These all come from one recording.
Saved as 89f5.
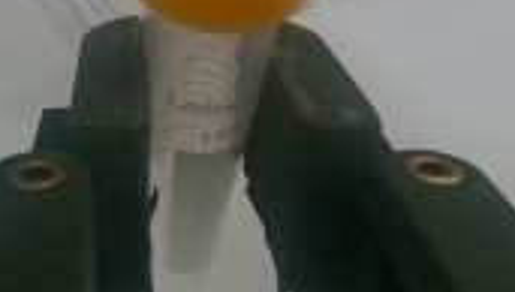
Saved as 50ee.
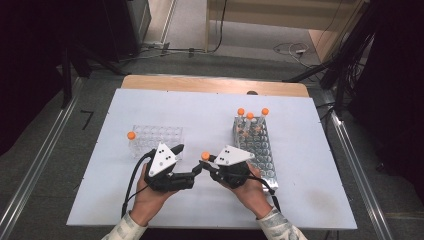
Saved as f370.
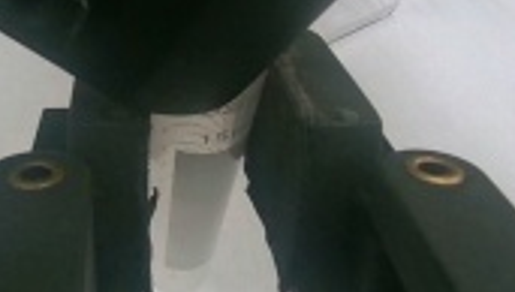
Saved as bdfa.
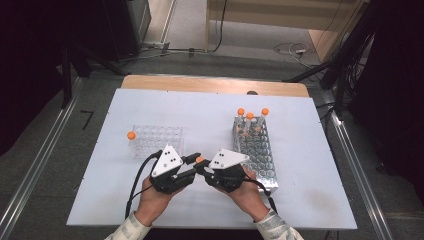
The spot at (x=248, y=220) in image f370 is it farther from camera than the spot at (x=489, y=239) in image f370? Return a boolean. true
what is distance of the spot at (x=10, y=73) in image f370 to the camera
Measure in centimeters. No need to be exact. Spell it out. twenty-two centimetres
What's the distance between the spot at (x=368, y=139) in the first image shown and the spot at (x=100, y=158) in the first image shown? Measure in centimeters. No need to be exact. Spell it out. three centimetres
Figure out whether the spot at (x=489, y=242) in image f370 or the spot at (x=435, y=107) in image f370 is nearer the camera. the spot at (x=489, y=242) in image f370
